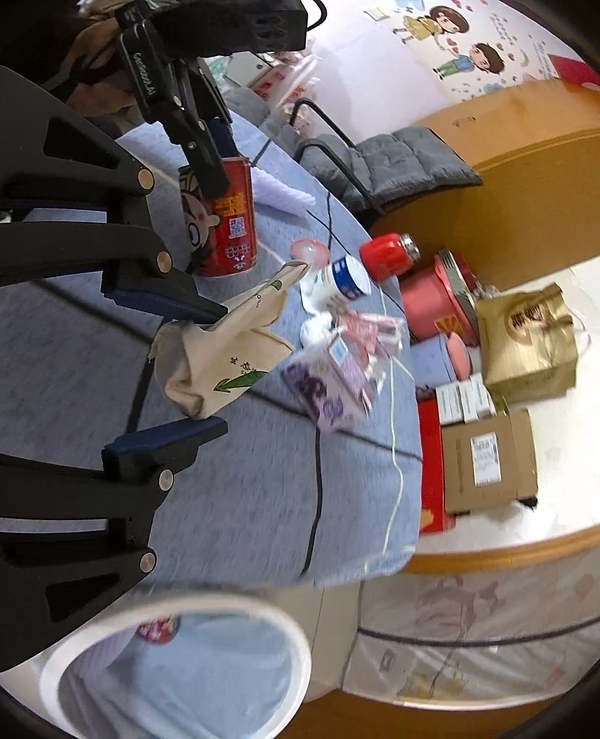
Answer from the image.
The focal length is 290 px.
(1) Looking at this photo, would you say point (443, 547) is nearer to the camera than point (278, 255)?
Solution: No.
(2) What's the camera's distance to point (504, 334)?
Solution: Point (504, 334) sits about 62.8 centimeters away.
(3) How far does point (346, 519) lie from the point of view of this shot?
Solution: I'd estimate 24.9 centimeters.
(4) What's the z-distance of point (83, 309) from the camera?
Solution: It's about 13.3 centimeters away.
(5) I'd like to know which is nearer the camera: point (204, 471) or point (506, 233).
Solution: It's point (204, 471).
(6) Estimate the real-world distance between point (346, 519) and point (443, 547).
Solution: About 72.2 centimeters, straight-line.
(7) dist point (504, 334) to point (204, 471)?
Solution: Roughly 82.0 centimeters.
